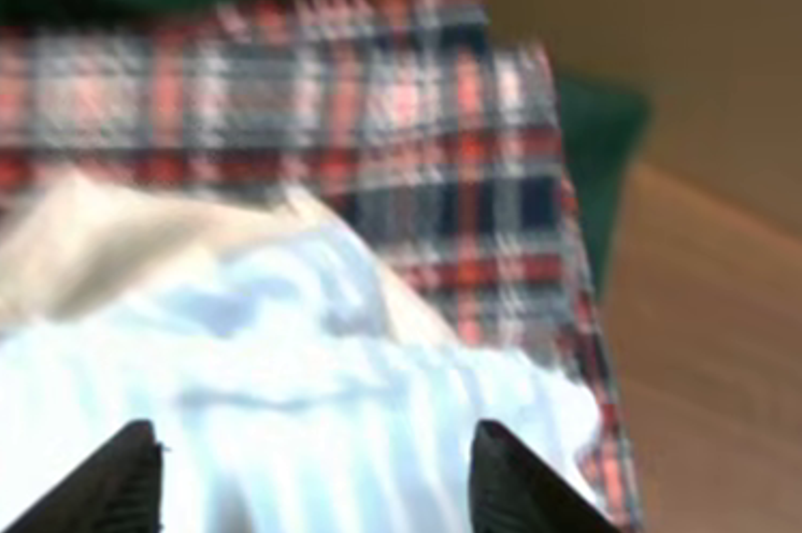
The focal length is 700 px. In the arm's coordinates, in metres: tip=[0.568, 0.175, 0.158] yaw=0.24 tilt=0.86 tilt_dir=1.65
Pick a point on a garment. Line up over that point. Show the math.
Garment: at (312, 418)
Going straight down, the gripper lands at: (271, 468)
Offset right in the image ≈ 0.008 m
Offset up in the image ≈ 0.010 m
Image right, in the arm's axes = (cos(yaw), sin(yaw)) = (cos(0.24), sin(0.24)) = (0.971, 0.238)
Image up, in the arm's axes = (-sin(yaw), cos(yaw)) = (-0.238, 0.971)
Move = offset right × image right + offset up × image up = 0.008 × (0.971, 0.238) + 0.010 × (-0.238, 0.971) = (0.005, 0.012) m
Goal = tip + move = (0.568, 0.175) + (0.005, 0.012) = (0.573, 0.187) m
Distance to move = √(0.005² + 0.012²) = 0.013 m
Lined up to begin with (within 0.02 m)? 0.013 < 0.02, so yes
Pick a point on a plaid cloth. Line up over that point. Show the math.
Plaid cloth: at (379, 112)
Going straight down, the gripper lands at: (271, 468)
Offset right in the image ≈ 0.032 m
Offset up in the image ≈ 0.099 m
Image right, in the arm's axes = (cos(yaw), sin(yaw)) = (cos(0.24), sin(0.24)) = (0.971, 0.238)
Image up, in the arm's axes = (-sin(yaw), cos(yaw)) = (-0.238, 0.971)
Move = offset right × image right + offset up × image up = 0.032 × (0.971, 0.238) + 0.099 × (-0.238, 0.971) = (0.008, 0.104) m
Goal = tip + move = (0.568, 0.175) + (0.008, 0.104) = (0.576, 0.279) m
Distance to move = √(0.008² + 0.104²) = 0.104 m
Lined up to begin with (within 0.02 m)? 0.104 ≥ 0.02, so no
